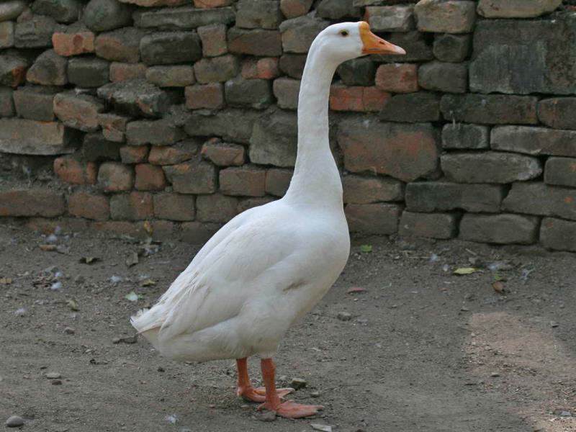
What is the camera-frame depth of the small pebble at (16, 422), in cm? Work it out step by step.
Opposite edges: (5, 422), (24, 422)
Real size across the view ≈ 8.8 cm
Size in the image = 24 - 5 = 19 px
Focal length ≈ 900 px
Depth = focal length · real size / size in the image = 900 · 8.8 / 19 = 416.8 cm
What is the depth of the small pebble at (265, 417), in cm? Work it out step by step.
Opposite edges: (256, 416), (276, 416)
Real size across the view ≈ 9.5 cm
Size in the image = 276 - 256 = 20 px
Depth = focal length · real size / size in the image = 900 · 9.5 / 20 = 427.5 cm
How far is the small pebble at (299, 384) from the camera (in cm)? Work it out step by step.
Opposite edges: (289, 383), (307, 383)
Real size across the view ≈ 9.6 cm
Size in the image = 307 - 289 = 18 px
Depth = focal length · real size / size in the image = 900 · 9.6 / 18 = 480.0 cm
